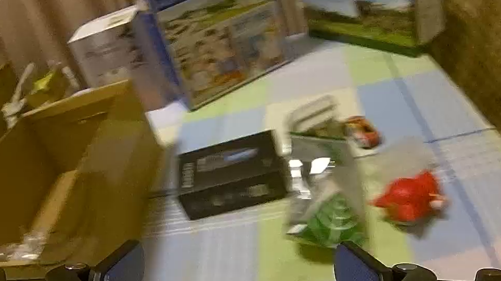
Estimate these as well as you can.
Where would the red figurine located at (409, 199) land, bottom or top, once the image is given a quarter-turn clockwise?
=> bottom
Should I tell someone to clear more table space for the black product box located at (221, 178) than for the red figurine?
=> yes
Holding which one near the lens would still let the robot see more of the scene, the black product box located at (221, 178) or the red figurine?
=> the red figurine
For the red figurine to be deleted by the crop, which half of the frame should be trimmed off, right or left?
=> right
